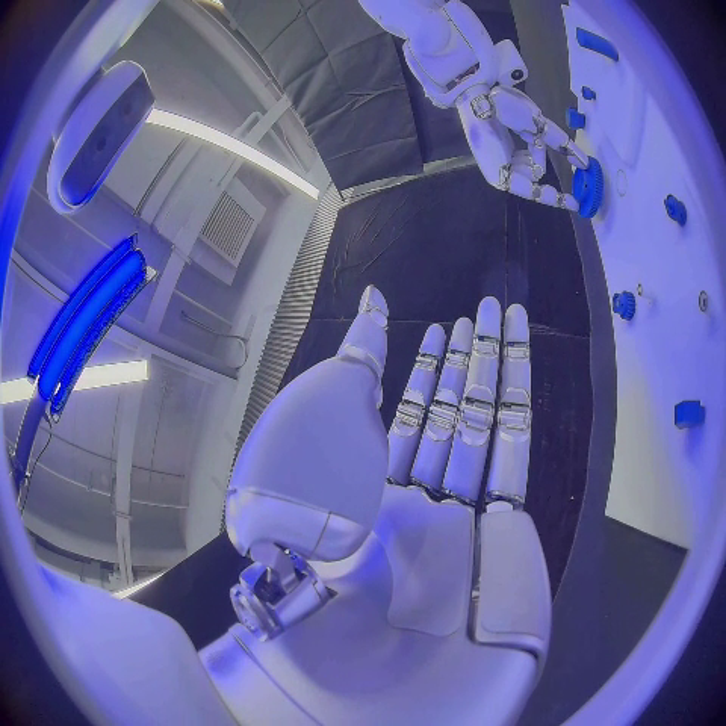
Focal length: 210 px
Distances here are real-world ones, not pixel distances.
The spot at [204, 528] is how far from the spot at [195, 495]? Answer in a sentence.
The segment joining the spot at [195, 495] and the spot at [204, 528] has a length of 0.30 metres.
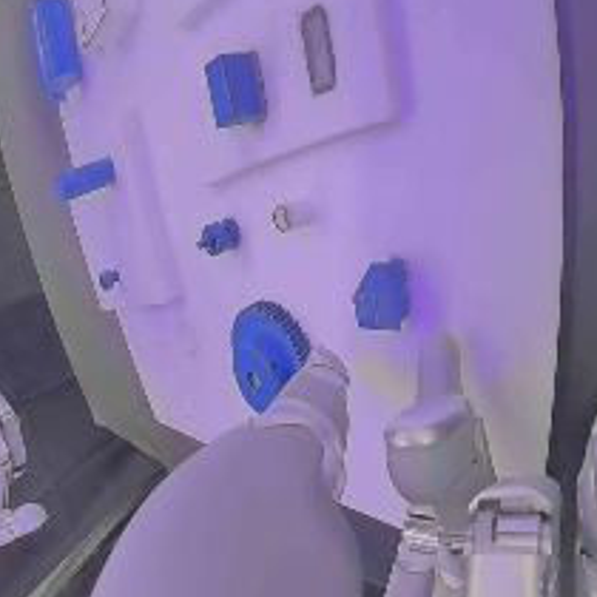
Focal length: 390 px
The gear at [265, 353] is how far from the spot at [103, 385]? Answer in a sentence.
The segment joining the spot at [103, 385] and the gear at [265, 353] has a length of 0.46 metres.
